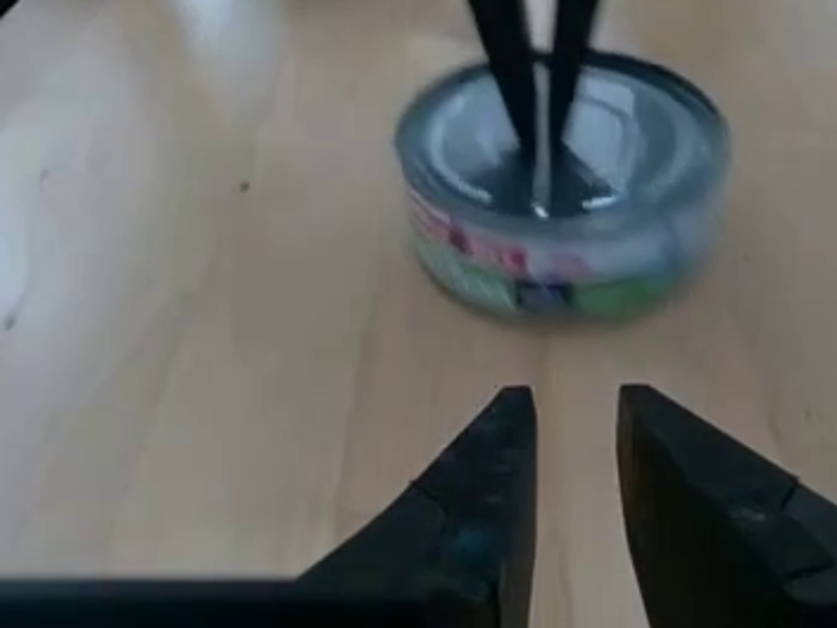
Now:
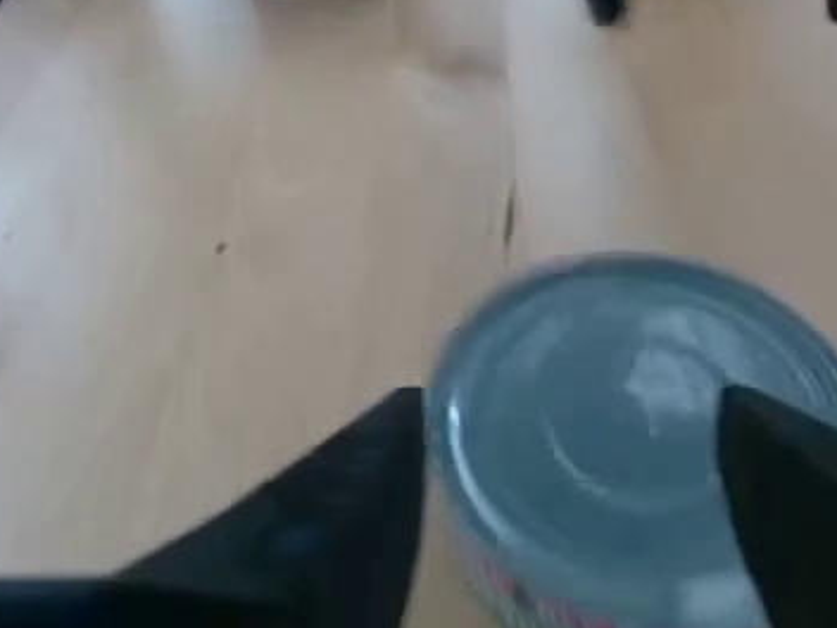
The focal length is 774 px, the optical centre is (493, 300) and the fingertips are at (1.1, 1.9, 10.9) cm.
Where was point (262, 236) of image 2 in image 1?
[281, 175]
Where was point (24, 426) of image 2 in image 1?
[56, 336]
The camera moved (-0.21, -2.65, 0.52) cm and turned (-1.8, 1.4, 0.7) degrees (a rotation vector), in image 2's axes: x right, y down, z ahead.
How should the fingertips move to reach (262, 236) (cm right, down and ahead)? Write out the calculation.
In image 1: (281, 175)
Lens distortion: small
With the camera's turn undone = (281, 175) rotated by (1.8, -1.4, -0.7) degrees = (258, 152)
Shift in y = 152 - 236 = -84 px
Pixels from centre = 152 - 300 = -148 px
Depth = (focal length * move down - pixels from centre * move ahead) / shift = (774 * (-2.65) - (-148) * 0.52) / (-84) = (-2051.1 - (-76.96)) / (-84) = -1974.14 / (-84) = 23.5 cm
Right of the camera = (x - centre x) * depth / focal length = (262 - 493) * 23.5 / 774 = -7.0 cm
Down from the camera = (y - centre y) * depth / focal length = (236 - 300) * 23.5 / 774 = -1.9 cm
Offset = (right, down, depth) - fingertips = (-7.0, -1.9, 23.5) - (1.1, 1.9, 10.9) = (-8.1, -3.8, 12.6) cm
Would the fingertips close on that exact spot? no
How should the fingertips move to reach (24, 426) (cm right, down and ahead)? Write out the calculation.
In image 1: (56, 336)
Lens distortion: small
With the camera's turn undone = (56, 336) rotated by (1.8, -1.4, -0.7) degrees = (32, 318)
Shift in y = 318 - 426 = -108 px
Pixels from centre = 318 - 300 = 18 px
Depth = (focal length * move down - pixels from centre * move ahead) / shift = (774 * (-2.65) - 18 * 0.52) / (-108) = (-2051.1 - 9.36) / (-108) = -2060.46 / (-108) = 19.1 cm
Right of the camera = (x - centre x) * depth / focal length = (24 - 493) * 19.1 / 774 = -11.6 cm
Down from the camera = (y - centre y) * depth / focal length = (426 - 300) * 19.1 / 774 = 3.1 cm
Offset = (right, down, depth) - fingertips = (-11.6, 3.1, 19.1) - (1.1, 1.9, 10.9) = (-12.7, 1.2, 8.2) cm
Would the fingertips close on that exact spot? no
